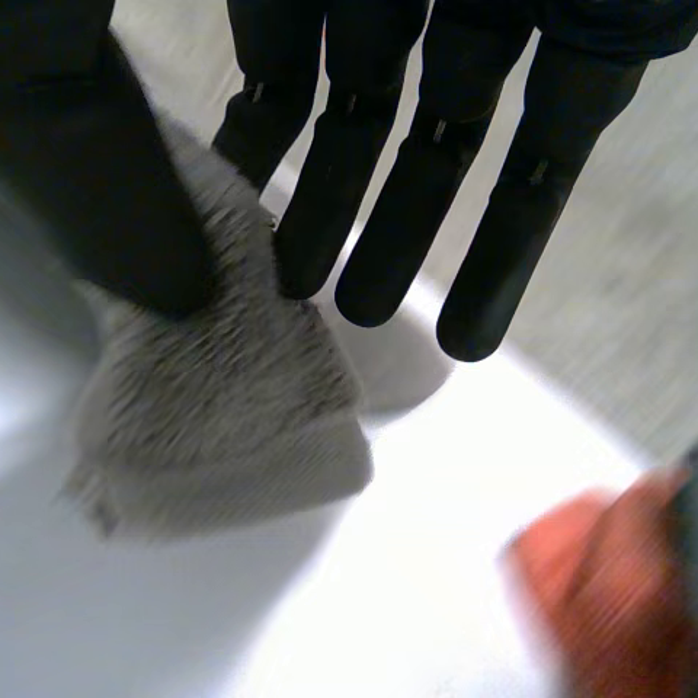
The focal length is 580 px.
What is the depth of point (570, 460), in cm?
41.8
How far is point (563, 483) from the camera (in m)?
0.371
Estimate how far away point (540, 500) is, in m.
0.326
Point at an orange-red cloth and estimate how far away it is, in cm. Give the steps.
Location: (595, 563)
Edges: (535, 605), (681, 584)
Apparent span = sqrt((681 - 535)**2 + (605 - 584)**2) = 148 px
Physical span ~ 5.0 cm
Distance = focal length * physical span / apparent span = 580 * 5.0 / 148 = 19.6 cm
